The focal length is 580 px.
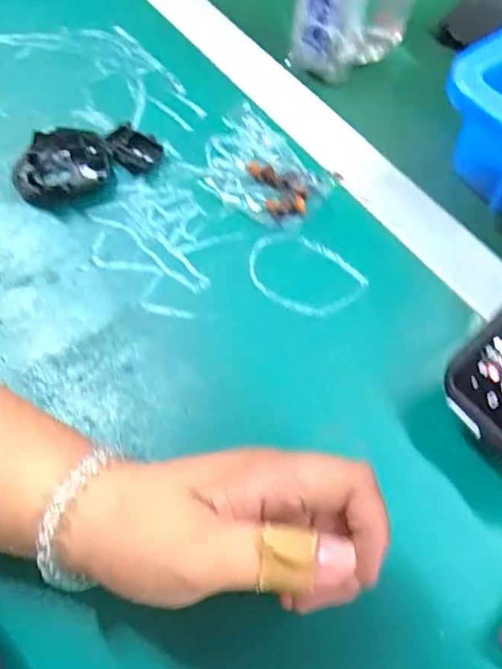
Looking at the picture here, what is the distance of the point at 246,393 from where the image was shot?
318mm

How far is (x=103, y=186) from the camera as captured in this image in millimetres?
376

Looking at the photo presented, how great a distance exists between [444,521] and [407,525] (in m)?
0.02

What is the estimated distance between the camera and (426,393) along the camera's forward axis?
313mm

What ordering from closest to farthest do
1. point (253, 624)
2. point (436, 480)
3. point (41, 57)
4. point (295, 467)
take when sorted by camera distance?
point (295, 467) < point (253, 624) < point (436, 480) < point (41, 57)

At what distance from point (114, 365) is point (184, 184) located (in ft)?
0.43

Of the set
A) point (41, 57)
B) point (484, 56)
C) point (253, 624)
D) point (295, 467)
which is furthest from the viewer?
point (41, 57)

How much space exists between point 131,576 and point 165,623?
0.222 feet

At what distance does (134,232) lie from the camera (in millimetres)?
366

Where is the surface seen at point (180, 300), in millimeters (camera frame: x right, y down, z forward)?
(-41, -21, 343)

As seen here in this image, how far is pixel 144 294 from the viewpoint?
0.34m

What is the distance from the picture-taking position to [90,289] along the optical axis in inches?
13.70

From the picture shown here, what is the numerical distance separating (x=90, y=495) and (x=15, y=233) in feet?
0.66

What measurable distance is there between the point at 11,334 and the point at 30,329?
0.01 m

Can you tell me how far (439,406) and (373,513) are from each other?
10.7cm

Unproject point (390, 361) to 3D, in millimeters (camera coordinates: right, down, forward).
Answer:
(77, 14, 321)

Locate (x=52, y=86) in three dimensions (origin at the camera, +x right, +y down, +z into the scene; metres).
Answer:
(-0.147, -0.184, 0.423)

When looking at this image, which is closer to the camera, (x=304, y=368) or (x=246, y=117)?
(x=304, y=368)

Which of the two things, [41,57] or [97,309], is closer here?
[97,309]

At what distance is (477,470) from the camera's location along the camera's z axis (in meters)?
0.30

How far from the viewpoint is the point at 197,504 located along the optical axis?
0.716 ft

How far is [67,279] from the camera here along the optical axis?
1.152 ft

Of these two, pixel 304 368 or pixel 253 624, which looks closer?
pixel 253 624
